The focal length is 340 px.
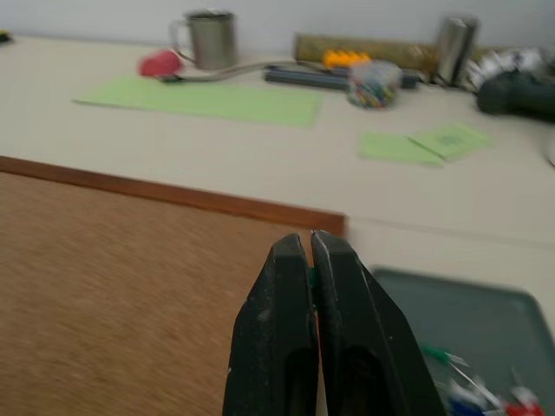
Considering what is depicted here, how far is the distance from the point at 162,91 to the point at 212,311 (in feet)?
1.22

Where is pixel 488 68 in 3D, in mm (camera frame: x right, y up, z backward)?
(301, 195, -471)

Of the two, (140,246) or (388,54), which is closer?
(140,246)

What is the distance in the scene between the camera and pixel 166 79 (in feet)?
1.56

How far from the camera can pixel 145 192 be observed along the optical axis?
10.09 inches

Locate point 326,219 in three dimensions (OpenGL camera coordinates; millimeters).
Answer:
(37, -8, -234)

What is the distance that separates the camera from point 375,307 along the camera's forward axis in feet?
0.21

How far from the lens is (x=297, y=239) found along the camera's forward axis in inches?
3.61

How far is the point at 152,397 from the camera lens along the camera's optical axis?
5.75 inches

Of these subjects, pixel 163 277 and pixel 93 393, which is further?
pixel 163 277

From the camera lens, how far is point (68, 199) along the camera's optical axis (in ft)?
0.82

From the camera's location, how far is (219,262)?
0.675ft

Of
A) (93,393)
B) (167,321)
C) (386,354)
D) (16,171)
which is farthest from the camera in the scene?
(16,171)

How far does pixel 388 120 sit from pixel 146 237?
31.1 centimetres

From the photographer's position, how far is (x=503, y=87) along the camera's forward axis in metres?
0.40

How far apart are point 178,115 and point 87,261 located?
0.779 ft

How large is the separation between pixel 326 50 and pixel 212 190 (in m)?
0.39
